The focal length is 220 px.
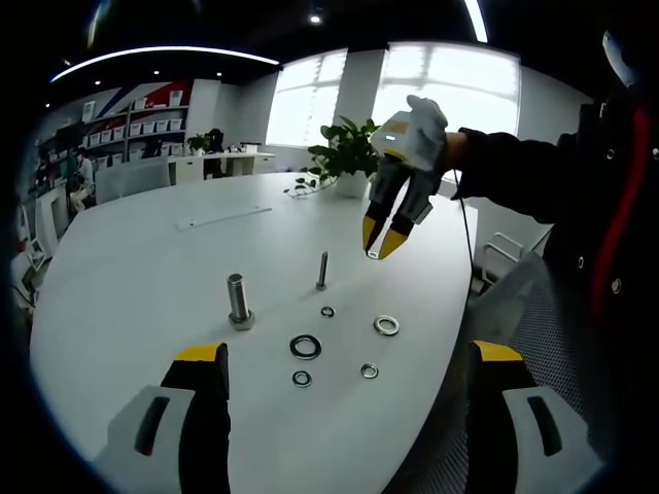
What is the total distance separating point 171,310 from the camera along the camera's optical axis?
22.0cm

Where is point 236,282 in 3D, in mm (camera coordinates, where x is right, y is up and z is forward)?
(-108, -33, 207)

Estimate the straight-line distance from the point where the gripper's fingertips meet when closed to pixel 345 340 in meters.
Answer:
0.143

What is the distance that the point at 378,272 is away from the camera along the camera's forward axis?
411mm

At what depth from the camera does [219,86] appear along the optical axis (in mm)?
3465

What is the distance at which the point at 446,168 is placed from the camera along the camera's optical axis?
0.790ft

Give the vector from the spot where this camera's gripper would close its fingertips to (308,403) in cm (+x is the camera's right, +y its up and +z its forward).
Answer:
(-3.3, -8.4, 5.1)

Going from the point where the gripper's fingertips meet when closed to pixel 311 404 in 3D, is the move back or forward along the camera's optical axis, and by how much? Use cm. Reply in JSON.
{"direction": "forward", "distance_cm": 5.1}

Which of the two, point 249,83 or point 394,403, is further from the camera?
point 249,83

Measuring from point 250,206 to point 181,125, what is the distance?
15.588ft

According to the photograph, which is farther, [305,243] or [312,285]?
[305,243]

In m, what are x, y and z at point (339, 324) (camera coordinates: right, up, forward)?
(-0.001, -0.095, 0.271)

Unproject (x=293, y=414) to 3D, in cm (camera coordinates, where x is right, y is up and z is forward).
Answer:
(-4.1, -14.7, 15.4)

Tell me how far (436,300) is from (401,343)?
139mm

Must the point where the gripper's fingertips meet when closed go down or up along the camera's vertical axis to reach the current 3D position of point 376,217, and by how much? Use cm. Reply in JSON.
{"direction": "up", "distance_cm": 10.3}

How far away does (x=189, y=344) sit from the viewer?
0.188m

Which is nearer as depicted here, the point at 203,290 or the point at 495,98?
the point at 203,290

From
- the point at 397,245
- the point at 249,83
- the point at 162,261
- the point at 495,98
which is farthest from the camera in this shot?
the point at 249,83

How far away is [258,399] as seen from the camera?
15.8cm

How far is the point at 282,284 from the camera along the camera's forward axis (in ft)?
1.066

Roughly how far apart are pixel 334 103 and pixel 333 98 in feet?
0.311

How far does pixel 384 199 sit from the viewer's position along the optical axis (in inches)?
10.82

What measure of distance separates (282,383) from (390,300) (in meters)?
0.214

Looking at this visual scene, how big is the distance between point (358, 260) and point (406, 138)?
28.5 cm

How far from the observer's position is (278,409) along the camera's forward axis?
0.508 ft

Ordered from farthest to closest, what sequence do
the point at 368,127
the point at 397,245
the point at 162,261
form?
the point at 368,127
the point at 162,261
the point at 397,245

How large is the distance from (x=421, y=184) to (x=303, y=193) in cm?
70.0
